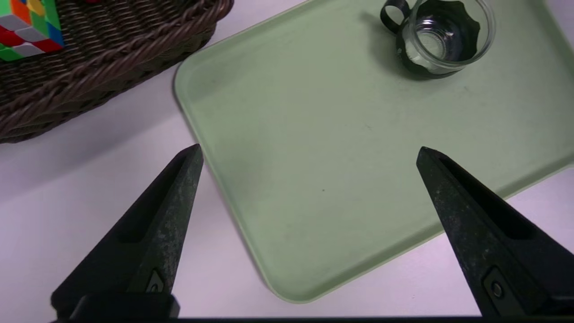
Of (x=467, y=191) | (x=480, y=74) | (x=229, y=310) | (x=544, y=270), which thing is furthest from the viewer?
(x=480, y=74)

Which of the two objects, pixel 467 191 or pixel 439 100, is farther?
pixel 439 100

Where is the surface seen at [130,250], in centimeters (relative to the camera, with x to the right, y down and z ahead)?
(-3.8, 2.1, 7.0)

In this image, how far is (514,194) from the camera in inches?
11.32

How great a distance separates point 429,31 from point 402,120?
99mm

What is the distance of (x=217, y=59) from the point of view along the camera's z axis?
0.989 ft

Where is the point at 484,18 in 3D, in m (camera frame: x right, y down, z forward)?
(0.180, -0.132, 0.260)

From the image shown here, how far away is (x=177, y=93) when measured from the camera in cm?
29.2

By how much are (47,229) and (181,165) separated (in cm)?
27.9

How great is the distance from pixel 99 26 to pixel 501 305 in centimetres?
37.4

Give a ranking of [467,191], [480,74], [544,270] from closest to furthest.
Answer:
[544,270] → [467,191] → [480,74]

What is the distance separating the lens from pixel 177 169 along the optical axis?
102 millimetres

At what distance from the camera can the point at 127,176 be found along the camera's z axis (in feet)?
0.954

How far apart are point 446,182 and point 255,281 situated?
9.03 inches

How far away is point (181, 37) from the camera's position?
208mm

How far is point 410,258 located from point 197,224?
0.700 ft

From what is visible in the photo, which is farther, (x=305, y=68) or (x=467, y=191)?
(x=305, y=68)

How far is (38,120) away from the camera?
0.249 meters

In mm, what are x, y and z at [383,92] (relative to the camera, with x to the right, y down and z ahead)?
(101, -73, 299)

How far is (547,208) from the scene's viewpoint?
0.289 metres

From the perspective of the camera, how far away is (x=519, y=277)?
0.067 m

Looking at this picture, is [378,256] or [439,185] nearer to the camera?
[439,185]
